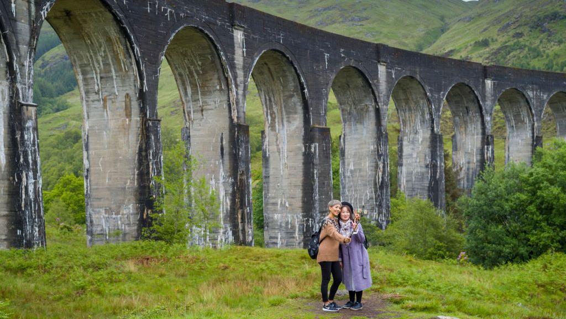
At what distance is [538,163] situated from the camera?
24.7m

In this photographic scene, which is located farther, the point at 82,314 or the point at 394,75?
the point at 394,75

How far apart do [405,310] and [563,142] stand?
18494 mm

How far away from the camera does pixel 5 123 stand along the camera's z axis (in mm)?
13492

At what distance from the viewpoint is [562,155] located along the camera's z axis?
77.3 feet

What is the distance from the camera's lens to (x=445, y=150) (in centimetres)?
5362

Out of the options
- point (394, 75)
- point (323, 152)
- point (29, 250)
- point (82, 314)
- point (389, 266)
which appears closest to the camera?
point (82, 314)

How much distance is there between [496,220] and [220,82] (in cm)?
1136

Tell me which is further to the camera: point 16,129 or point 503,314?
point 16,129

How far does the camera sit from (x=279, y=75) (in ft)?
83.9

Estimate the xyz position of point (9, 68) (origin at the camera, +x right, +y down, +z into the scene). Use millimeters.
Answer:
(-5756, -1911, 13664)

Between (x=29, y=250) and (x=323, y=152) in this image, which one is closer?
(x=29, y=250)

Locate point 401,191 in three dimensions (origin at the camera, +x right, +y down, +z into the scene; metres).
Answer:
(6.23, 1.70, 34.19)

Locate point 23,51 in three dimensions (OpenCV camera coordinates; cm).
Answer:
(-560, -233, 1402)

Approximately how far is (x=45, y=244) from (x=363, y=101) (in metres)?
19.2

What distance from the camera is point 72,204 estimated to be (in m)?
47.0

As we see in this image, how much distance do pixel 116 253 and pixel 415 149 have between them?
22250 millimetres

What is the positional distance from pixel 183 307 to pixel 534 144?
36.8 m

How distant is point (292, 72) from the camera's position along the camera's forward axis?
2534cm

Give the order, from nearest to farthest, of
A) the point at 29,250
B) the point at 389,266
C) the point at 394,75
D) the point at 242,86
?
1. the point at 29,250
2. the point at 389,266
3. the point at 242,86
4. the point at 394,75

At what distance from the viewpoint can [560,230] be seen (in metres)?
22.2

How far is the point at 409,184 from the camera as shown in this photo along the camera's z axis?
34.6 meters

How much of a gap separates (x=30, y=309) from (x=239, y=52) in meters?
13.5
